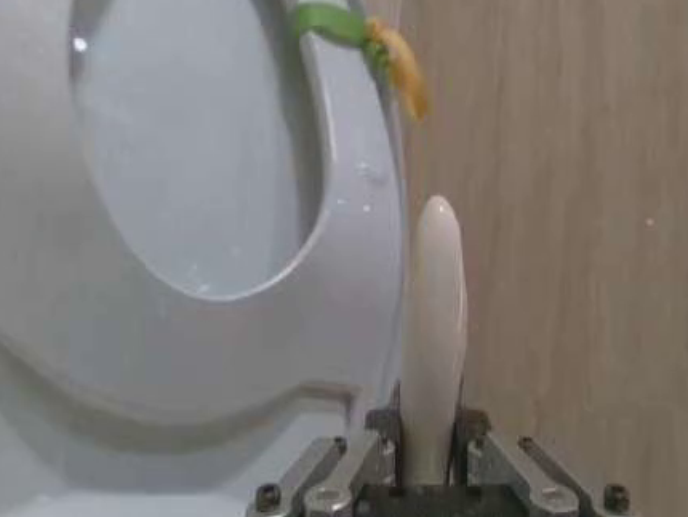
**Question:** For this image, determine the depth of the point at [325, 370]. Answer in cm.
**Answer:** Maybe 45.5 cm.

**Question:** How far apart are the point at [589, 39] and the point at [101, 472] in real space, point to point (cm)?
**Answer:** Approximately 70.5 cm.

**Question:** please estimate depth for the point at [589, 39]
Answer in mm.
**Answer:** About 705 mm from the camera.

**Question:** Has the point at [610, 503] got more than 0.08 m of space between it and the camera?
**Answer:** Yes

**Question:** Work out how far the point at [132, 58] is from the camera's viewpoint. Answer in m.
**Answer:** Its depth is about 0.442 m.

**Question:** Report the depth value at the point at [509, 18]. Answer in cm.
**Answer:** Estimated at 83.4 cm.

